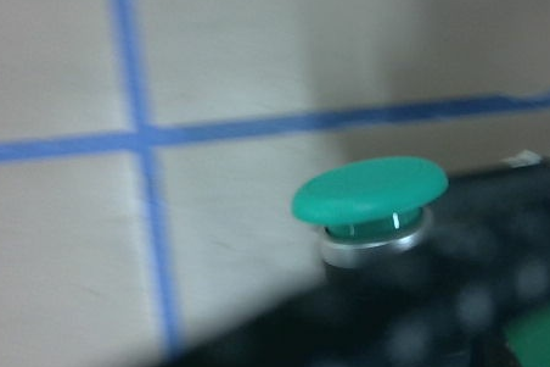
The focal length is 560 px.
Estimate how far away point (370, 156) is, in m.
0.271
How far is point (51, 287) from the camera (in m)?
0.287
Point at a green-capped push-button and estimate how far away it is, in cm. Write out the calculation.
Pixel: (365, 200)
Opposite edges: (293, 209), (442, 190)
Apparent size = sqrt((442 - 293)^2 + (209 - 190)^2) = 150 px
Actual size: about 4.7 cm
Distance = focal length * actual size / apparent size = 560 * 4.7 / 150 = 17.5 cm
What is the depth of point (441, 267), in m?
0.165
